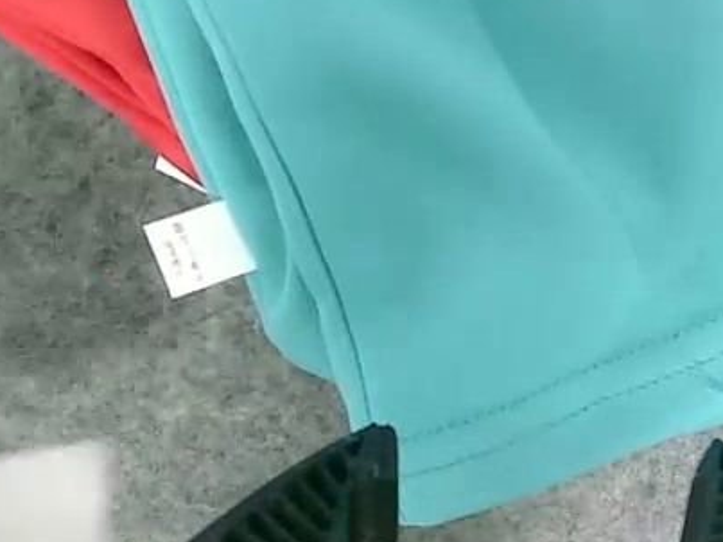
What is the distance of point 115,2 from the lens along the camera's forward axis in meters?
0.14

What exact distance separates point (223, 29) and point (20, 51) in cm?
11.1

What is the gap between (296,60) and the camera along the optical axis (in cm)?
12.6

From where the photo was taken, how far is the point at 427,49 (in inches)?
5.19

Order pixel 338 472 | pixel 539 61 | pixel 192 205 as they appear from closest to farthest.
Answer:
pixel 338 472 → pixel 539 61 → pixel 192 205

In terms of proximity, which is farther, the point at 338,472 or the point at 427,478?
the point at 427,478

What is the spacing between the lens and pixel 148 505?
0.24 meters

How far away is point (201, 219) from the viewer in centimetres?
14.8

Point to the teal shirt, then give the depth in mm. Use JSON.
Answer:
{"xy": [580, 157], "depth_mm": 142}

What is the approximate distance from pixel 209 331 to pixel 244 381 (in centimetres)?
1.7

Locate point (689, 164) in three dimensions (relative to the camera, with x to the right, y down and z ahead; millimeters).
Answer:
(60, -20, 145)

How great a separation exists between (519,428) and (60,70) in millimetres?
113

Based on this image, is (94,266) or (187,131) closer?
(187,131)

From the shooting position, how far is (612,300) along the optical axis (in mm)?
145

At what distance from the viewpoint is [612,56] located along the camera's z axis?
0.14 metres

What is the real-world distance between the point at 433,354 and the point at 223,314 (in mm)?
99

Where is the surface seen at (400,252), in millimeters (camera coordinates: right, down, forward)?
(7, -3, 136)

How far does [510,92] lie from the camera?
13.8 cm
